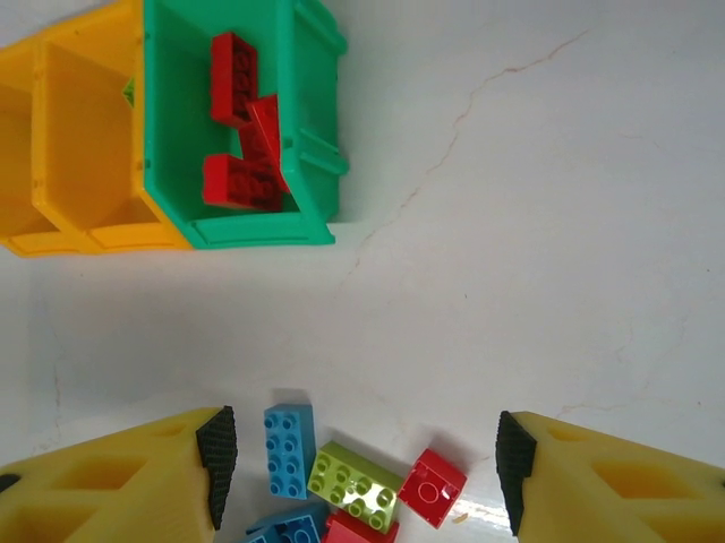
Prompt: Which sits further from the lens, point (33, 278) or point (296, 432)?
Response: Point (33, 278).

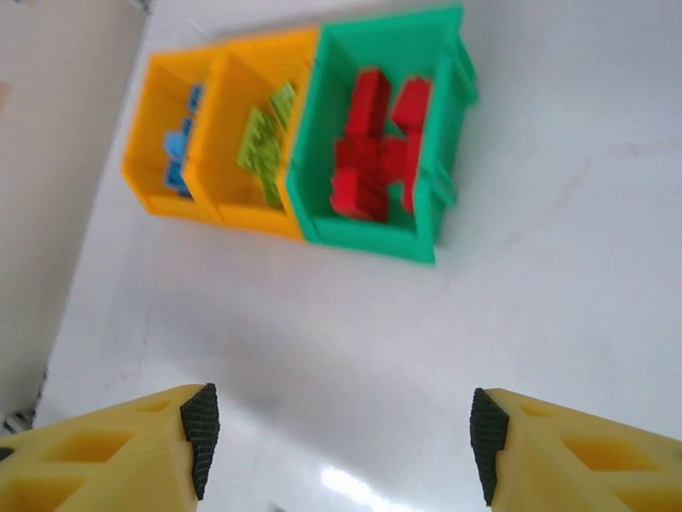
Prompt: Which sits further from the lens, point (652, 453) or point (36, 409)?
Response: Point (36, 409).

